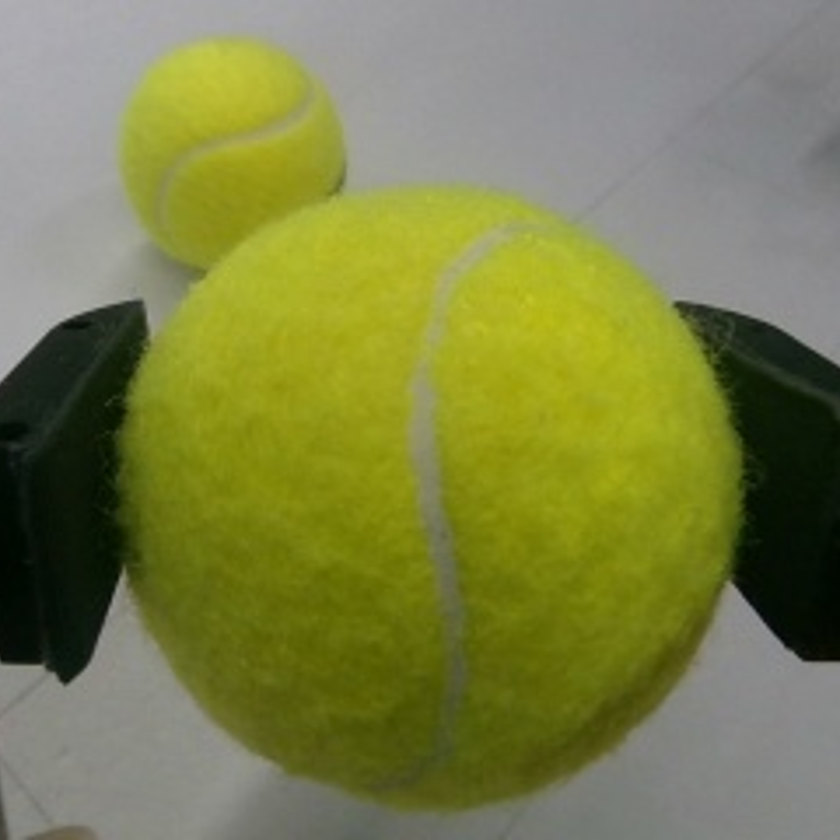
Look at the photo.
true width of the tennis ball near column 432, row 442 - 0.066 meters
